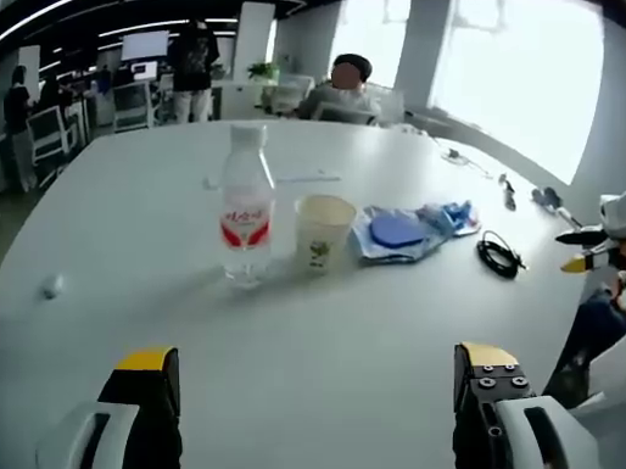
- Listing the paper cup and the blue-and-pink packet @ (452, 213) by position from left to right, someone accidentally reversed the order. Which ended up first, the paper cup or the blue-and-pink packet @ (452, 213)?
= the blue-and-pink packet
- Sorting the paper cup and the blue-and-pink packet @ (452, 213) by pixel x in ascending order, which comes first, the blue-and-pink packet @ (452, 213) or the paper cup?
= the paper cup
